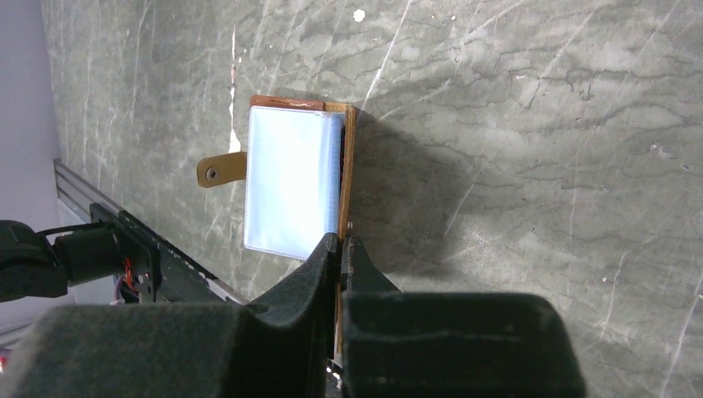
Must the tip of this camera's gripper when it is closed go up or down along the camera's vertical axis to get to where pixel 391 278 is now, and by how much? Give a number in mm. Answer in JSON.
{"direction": "down", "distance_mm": 28}

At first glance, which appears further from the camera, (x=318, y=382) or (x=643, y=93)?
(x=643, y=93)

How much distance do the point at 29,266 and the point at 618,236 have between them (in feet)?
1.616

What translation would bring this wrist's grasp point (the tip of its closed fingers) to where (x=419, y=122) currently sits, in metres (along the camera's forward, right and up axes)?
(0.034, 0.037, 0.057)

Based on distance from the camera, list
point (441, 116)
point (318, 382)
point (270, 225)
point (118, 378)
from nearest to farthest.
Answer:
1. point (118, 378)
2. point (318, 382)
3. point (441, 116)
4. point (270, 225)

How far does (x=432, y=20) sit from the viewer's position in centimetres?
17.0

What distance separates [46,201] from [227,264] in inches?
21.31

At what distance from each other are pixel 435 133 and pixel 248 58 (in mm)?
158

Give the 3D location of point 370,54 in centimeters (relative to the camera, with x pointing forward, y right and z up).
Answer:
(19.5, 0.7, 7.7)

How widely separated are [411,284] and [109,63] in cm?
43.9

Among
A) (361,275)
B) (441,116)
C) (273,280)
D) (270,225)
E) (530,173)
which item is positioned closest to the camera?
(361,275)

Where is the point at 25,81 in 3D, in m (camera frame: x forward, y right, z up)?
(0.561, -0.524, 0.182)

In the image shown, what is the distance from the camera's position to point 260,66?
251 millimetres

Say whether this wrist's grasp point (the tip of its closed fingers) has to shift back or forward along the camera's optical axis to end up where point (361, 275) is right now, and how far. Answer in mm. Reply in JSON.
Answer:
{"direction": "back", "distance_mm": 54}

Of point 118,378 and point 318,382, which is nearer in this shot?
point 118,378

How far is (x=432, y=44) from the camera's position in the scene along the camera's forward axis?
6.78 inches

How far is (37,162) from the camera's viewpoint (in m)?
0.608

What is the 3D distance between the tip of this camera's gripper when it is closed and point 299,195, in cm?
6.7

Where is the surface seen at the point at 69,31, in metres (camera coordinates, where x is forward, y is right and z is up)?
(0.483, -0.392, 0.225)

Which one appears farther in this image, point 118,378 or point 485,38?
point 485,38

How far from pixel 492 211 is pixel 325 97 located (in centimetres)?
11.8

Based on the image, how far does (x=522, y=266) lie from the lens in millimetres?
162

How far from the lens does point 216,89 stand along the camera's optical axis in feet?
0.950

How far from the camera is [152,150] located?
38.0 centimetres

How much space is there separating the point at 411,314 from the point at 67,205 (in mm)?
772

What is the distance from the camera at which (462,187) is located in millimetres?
174

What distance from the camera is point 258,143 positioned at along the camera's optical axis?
211 millimetres
